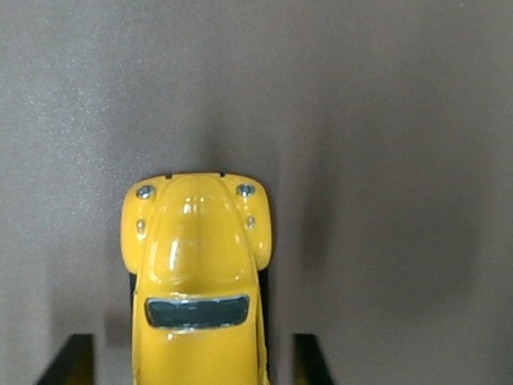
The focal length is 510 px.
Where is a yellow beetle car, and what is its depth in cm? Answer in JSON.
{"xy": [196, 230], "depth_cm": 15.0}
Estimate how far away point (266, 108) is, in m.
0.173
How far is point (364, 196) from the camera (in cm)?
17.6
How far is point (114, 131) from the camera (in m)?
0.171
